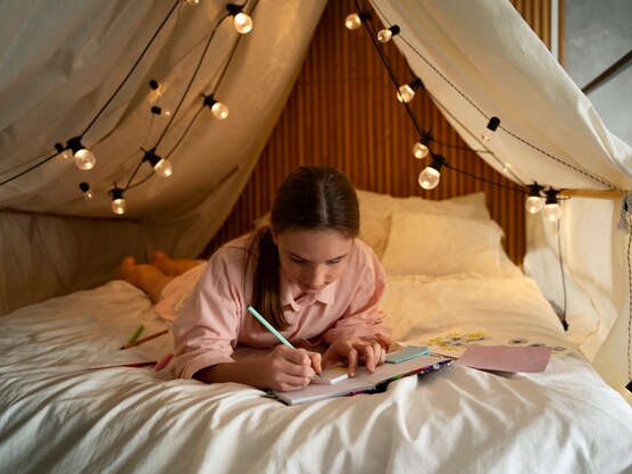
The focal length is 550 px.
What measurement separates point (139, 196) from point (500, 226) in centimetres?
177

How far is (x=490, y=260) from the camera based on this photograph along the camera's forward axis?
2427 mm

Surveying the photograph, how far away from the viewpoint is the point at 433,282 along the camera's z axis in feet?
7.42

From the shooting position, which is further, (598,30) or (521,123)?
(598,30)

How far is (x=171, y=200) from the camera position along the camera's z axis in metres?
2.85

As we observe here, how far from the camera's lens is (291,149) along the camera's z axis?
10.1 ft

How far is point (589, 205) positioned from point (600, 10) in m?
1.68

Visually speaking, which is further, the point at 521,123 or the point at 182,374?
the point at 521,123

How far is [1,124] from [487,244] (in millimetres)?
1933

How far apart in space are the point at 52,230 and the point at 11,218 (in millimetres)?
268

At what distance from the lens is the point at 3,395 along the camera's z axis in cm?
101

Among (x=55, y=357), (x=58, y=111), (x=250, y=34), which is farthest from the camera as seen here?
(x=250, y=34)

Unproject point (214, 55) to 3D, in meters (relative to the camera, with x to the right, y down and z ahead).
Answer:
(-0.36, -0.65, 1.99)

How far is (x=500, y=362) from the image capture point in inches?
41.2

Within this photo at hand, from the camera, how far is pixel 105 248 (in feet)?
9.36

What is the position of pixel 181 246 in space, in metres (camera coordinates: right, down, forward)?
(-0.73, 0.05, 3.04)

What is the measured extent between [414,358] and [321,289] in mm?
273

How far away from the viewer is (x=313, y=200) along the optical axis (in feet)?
3.62

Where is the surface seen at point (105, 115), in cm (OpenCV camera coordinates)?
(-68, -39, 181)

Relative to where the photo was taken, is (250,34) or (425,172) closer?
(425,172)

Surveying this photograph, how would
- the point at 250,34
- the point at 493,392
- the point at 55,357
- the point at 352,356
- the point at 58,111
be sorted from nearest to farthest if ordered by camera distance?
the point at 493,392 → the point at 352,356 → the point at 55,357 → the point at 58,111 → the point at 250,34

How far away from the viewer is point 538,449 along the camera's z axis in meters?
0.73

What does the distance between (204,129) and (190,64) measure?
454 mm
